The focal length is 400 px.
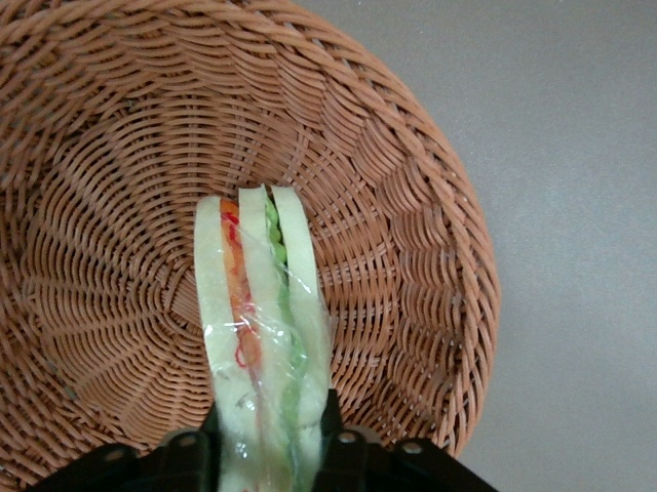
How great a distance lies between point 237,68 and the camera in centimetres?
17.6

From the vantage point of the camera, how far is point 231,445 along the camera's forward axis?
0.438ft

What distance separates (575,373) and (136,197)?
0.266 metres

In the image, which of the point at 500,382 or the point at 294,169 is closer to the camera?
the point at 294,169

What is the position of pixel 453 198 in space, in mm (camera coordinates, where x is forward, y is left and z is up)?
(156, -48, 21)

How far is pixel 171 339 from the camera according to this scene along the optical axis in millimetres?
226

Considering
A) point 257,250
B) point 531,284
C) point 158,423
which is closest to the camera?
point 257,250

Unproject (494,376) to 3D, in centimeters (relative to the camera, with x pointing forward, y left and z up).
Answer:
(23.6, -9.7, -7.5)

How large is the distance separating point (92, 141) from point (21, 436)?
0.168m

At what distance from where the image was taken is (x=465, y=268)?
0.532 ft

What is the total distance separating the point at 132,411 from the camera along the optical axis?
23.9 cm

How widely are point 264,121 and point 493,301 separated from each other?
135mm

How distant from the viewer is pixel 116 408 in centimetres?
24.0

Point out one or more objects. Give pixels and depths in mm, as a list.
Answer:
- sandwich [262, 328]: 152 mm
- basket [411, 205]: 179 mm

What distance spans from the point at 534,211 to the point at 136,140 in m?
0.211

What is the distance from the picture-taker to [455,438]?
0.593 ft

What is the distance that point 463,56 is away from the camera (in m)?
0.196
